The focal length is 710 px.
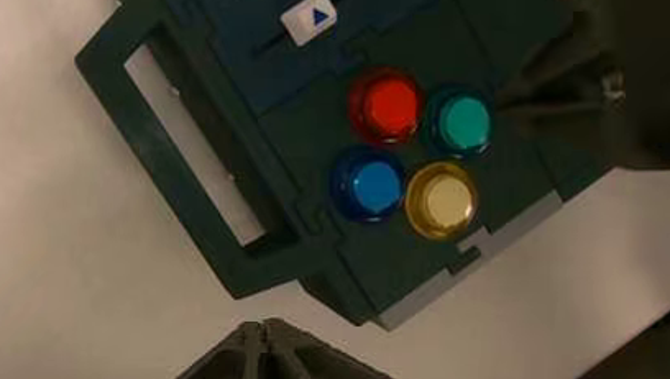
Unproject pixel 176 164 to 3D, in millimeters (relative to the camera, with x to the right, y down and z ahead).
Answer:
(-63, -10, 275)

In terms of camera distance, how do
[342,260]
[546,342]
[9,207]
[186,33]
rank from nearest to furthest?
[186,33] < [342,260] < [9,207] < [546,342]

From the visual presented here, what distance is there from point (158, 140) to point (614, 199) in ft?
0.956

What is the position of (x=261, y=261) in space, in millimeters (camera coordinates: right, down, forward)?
(-30, 30, 290)

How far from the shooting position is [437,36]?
1.015ft

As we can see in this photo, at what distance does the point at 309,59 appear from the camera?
291 millimetres

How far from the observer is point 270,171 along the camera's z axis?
0.946ft

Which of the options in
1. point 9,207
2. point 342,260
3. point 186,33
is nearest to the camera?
point 186,33

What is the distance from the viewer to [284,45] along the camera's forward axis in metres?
0.287

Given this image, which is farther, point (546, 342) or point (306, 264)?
point (546, 342)

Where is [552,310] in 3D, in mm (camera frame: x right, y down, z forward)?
(125, 72, 441)

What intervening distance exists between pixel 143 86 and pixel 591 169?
212mm

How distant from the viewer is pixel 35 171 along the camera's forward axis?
1.104 feet

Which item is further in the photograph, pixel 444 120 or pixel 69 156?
pixel 69 156

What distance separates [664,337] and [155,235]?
1.641 feet

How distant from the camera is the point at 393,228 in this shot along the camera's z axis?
30.8 centimetres

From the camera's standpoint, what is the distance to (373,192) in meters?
0.295

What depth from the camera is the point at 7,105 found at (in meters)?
0.330

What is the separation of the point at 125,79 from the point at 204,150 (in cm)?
9.6

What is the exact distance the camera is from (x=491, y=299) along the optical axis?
42.7 centimetres

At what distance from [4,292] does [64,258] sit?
0.035m

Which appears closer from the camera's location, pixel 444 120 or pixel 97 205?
pixel 444 120
